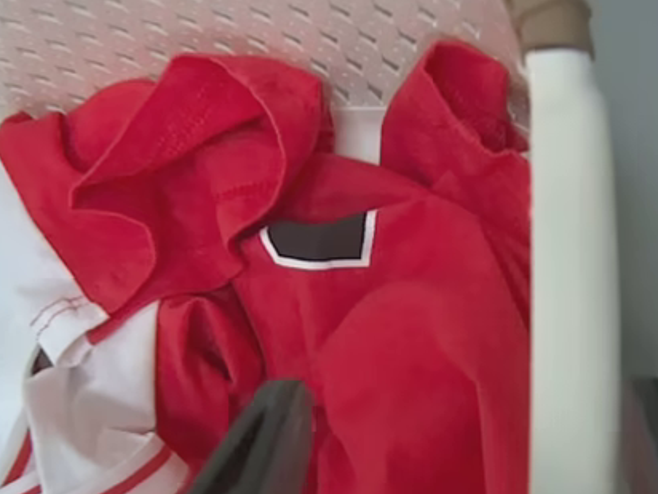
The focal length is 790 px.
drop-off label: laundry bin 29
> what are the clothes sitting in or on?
They're lying in what looks like a light-coloured container with a textured, translucent side.
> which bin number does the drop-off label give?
The label says bin 29.
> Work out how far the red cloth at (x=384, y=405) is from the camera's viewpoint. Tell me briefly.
That's 17.6 cm.
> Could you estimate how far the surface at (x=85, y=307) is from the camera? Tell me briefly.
24.4 cm or so.
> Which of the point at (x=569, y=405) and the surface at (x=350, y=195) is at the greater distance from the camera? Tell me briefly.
the surface at (x=350, y=195)
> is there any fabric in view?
Yes, there is fabric in view.
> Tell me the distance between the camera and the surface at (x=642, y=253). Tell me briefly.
21.9 cm or so.
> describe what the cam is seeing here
A wrist or gripper camera looks down at crumpled red and white clothing, with a dark gripper tip at the bottom and a thick white bar running down the right side.
